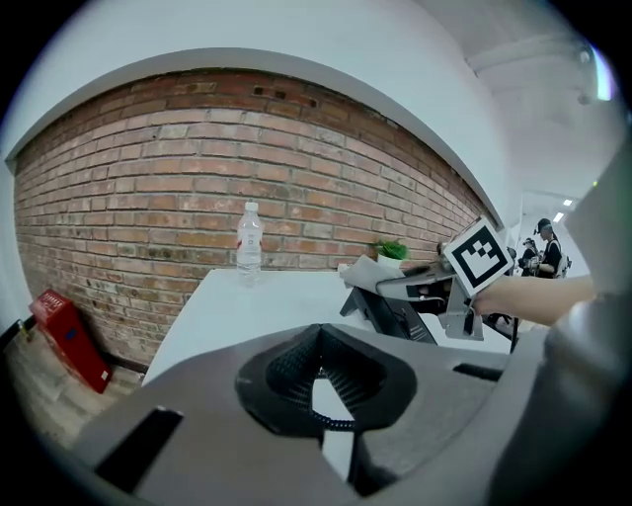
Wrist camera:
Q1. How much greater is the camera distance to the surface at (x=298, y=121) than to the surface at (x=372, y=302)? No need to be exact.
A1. 0.16 meters

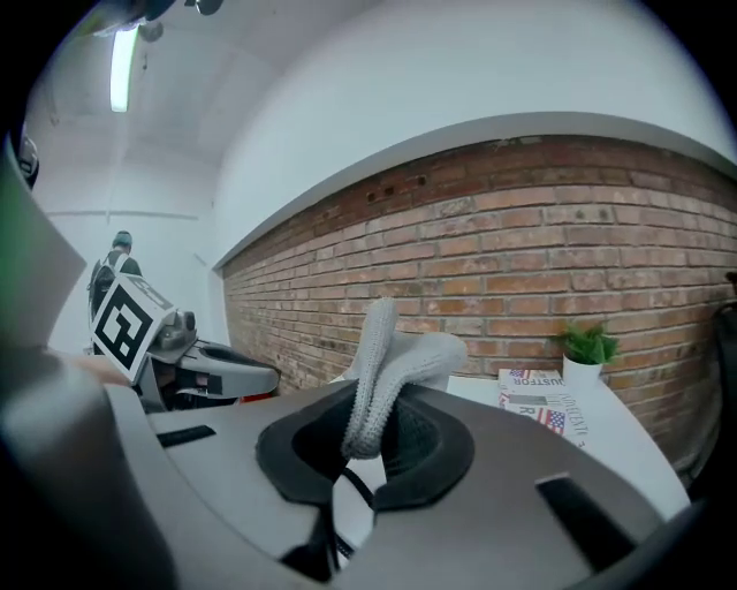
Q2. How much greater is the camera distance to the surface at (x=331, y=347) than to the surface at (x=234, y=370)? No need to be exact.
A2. 0.64 meters

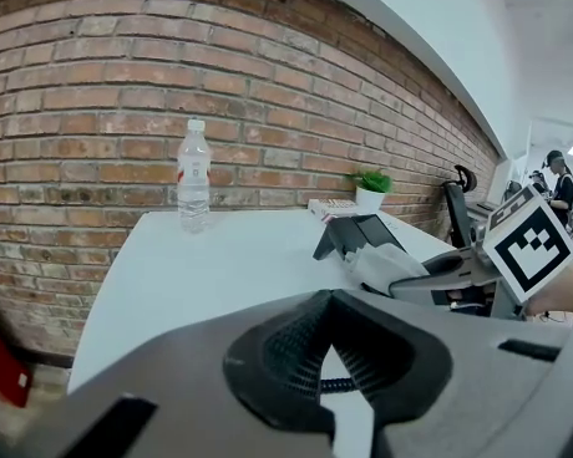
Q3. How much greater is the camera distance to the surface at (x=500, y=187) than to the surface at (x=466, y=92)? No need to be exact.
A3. 0.95 meters

